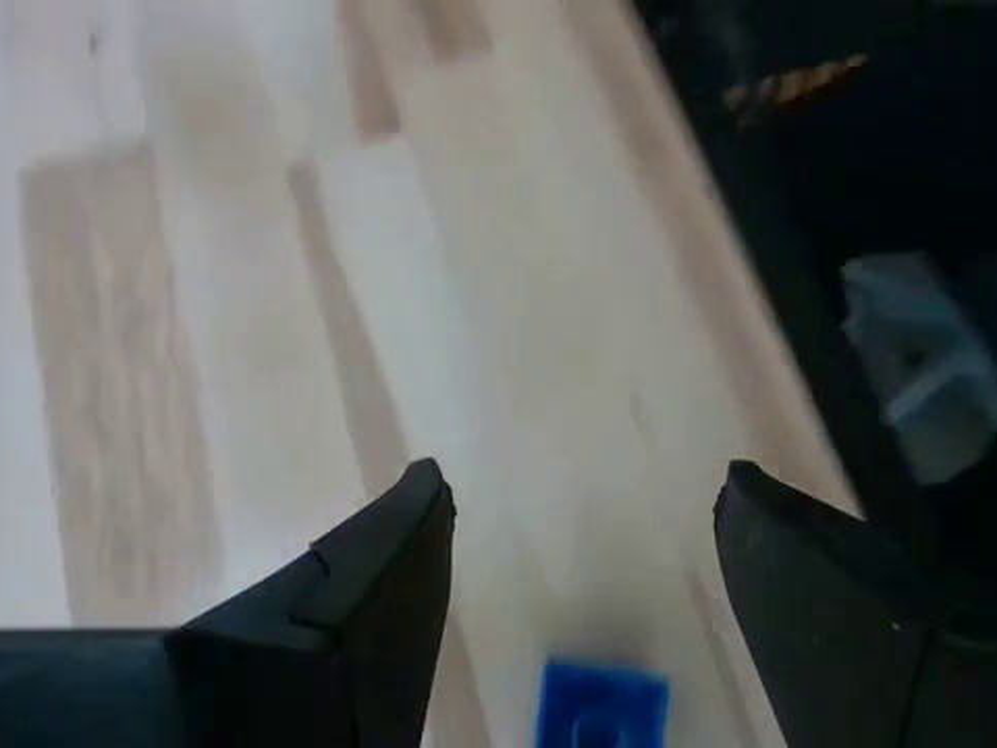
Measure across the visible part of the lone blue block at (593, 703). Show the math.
True size ≈ 3.4 cm
Edge pixels: (541, 703), (669, 703)
Size in the image = 669 - 541 = 128 px
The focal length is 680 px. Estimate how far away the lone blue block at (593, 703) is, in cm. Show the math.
Depth = focal length * true size / size in the image = 680 * 3.4 / 128 = 18.1 cm
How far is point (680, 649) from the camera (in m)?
0.20
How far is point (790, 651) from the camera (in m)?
0.08
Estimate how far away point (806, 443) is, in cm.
21.6
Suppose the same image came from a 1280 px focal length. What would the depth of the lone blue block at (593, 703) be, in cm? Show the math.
Depth = focal length * true size / size in the image = 1280 * 3.4 / 128 = 34.0 cm
